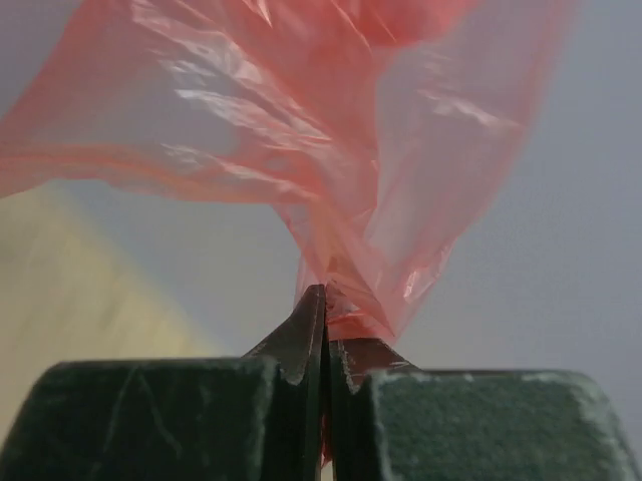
spatial distance the surface at column 30, row 262 to the surface at column 128, row 374: 60.3cm.
the surface at column 274, row 317 range from camera: 63.5cm.
the surface at column 128, row 374 distance to camera: 3.3cm.
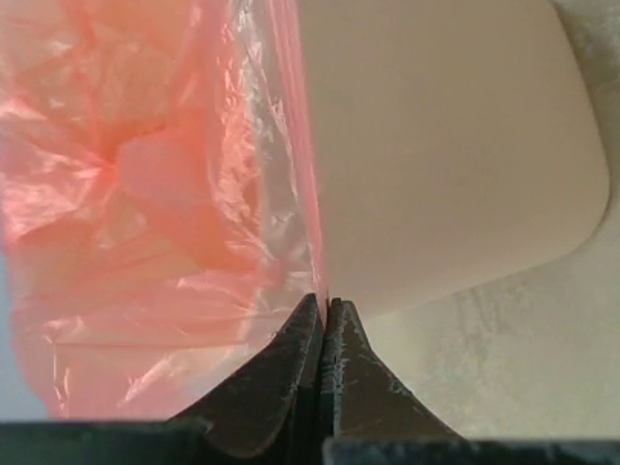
spatial distance the surface at column 496, row 293 to the surface at column 37, row 234: 28.1cm.
the surface at column 496, row 293 range from camera: 40.2cm.
the surface at column 451, row 164 distance to camera: 21.9cm.
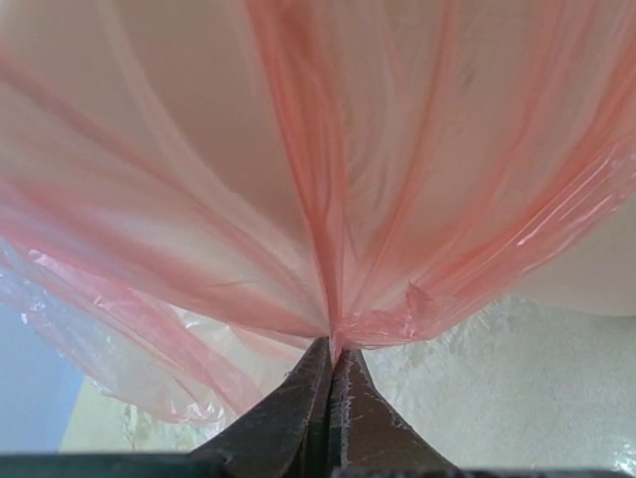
spatial distance the surface at column 513, row 321 to the surface at column 526, row 420: 5.0cm.
the surface at column 526, row 420 range from camera: 25.8cm.
the surface at column 615, row 460 distance to camera: 22.7cm.
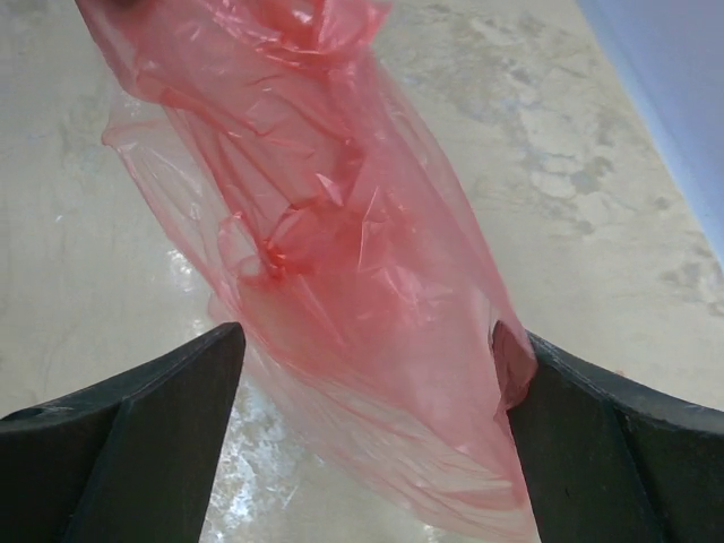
spatial distance the surface at column 529, row 261 to the surface at column 136, row 243: 35.2cm.
the surface at column 136, row 243 range from camera: 39.4cm.
the surface at column 529, row 261 distance to camera: 39.8cm.
